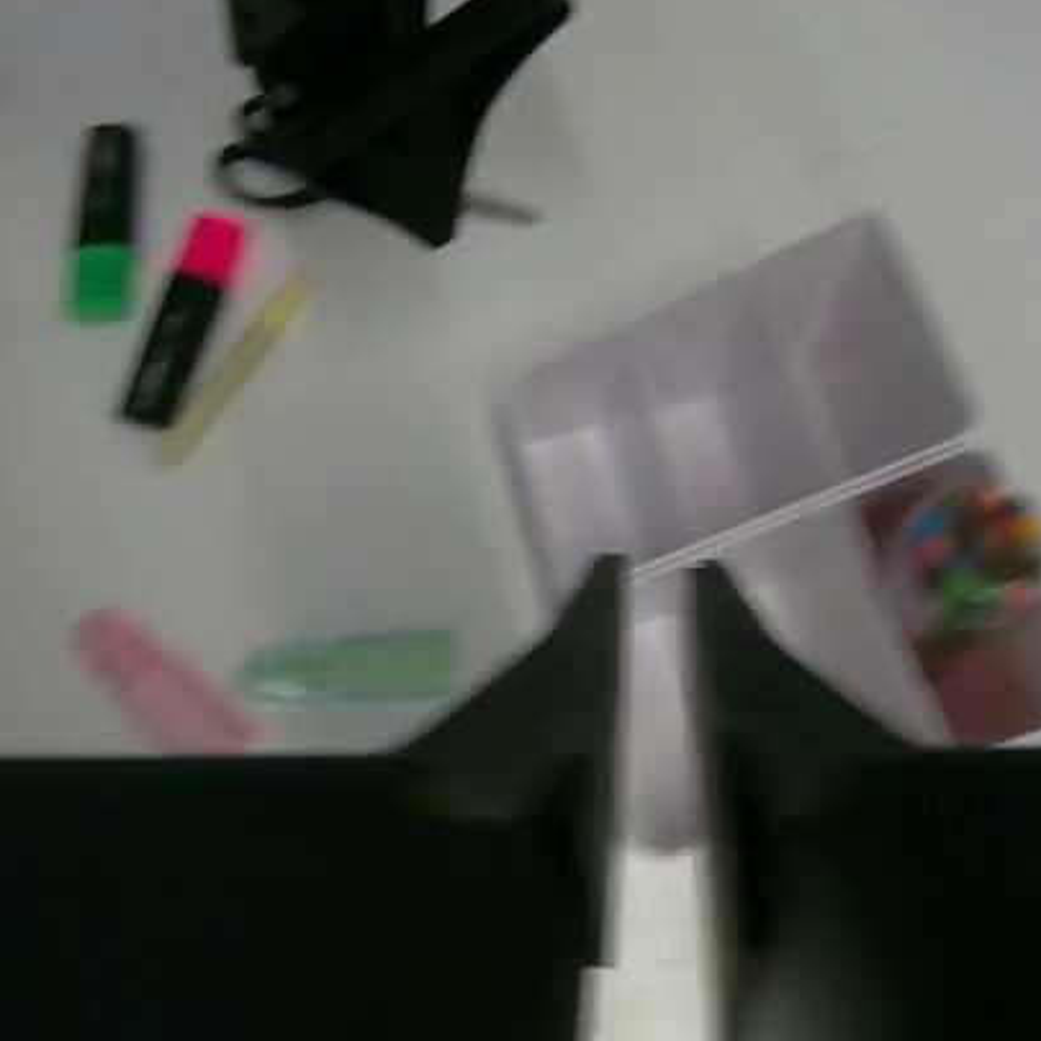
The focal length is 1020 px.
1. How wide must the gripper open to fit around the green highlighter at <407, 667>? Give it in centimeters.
2.6 centimeters
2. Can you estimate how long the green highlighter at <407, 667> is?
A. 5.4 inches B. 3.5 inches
B
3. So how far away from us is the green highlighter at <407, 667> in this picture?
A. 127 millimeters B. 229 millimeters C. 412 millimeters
C
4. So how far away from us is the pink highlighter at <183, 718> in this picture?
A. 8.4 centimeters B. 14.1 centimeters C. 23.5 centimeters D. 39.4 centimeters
D
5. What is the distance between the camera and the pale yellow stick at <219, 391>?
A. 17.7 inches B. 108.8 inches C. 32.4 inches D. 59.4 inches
A
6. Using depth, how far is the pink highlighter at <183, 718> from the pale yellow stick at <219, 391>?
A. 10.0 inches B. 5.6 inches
B
